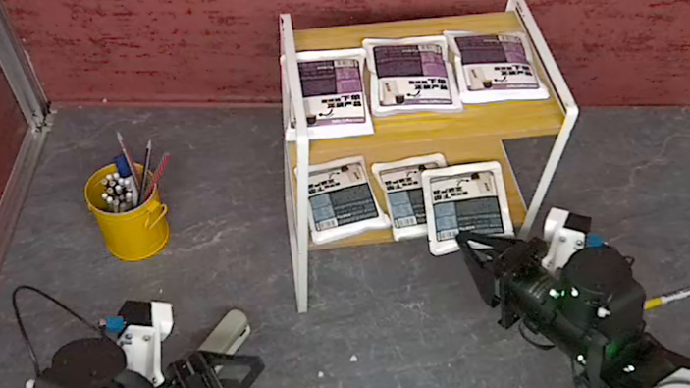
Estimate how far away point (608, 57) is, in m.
1.192
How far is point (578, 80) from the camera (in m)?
1.236
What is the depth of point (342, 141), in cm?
73.5
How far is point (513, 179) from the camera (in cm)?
92.9
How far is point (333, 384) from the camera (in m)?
0.920
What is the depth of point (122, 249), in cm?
104.3
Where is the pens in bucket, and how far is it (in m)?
(128, 185), 1.000 m
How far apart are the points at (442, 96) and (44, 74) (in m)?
0.772
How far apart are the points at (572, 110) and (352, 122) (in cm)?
22.9
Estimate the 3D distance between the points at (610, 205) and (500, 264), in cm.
46.2
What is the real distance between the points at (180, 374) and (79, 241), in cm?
48.5
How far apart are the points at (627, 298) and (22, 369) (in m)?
0.752
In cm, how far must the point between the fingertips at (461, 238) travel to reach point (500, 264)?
10.6
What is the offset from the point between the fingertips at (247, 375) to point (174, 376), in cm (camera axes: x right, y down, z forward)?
-5.5, -2.4, -9.0
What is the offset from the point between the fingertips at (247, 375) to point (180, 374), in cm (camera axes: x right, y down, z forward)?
-4.9, -2.7, -9.3
